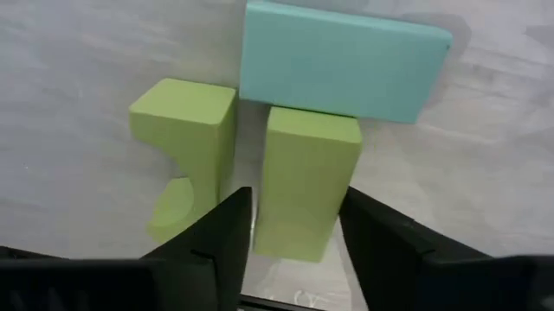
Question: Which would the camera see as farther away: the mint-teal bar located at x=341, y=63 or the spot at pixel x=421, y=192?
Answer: That would be the spot at pixel x=421, y=192.

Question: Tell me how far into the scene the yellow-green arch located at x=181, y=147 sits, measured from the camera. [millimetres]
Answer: It's 88 millimetres away.

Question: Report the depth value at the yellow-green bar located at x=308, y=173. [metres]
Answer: It's 0.091 metres away.

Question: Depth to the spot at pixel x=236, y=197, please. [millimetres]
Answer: Its depth is about 94 millimetres.

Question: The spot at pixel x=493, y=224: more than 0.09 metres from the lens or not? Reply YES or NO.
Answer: YES

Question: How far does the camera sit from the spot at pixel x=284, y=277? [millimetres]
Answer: Estimated at 187 millimetres.

